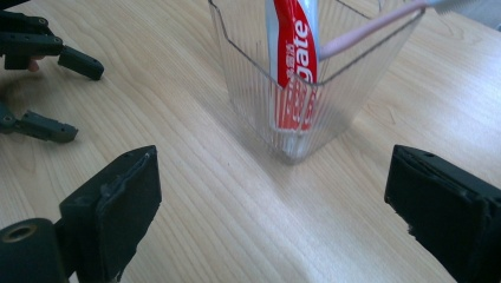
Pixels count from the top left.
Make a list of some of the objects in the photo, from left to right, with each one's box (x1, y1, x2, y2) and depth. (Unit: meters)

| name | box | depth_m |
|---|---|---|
| clear plastic container | [209, 0, 424, 164] | 0.150 |
| red toothpaste tube | [266, 0, 319, 131] | 0.178 |
| pink toothbrush | [319, 0, 475, 61] | 0.179 |

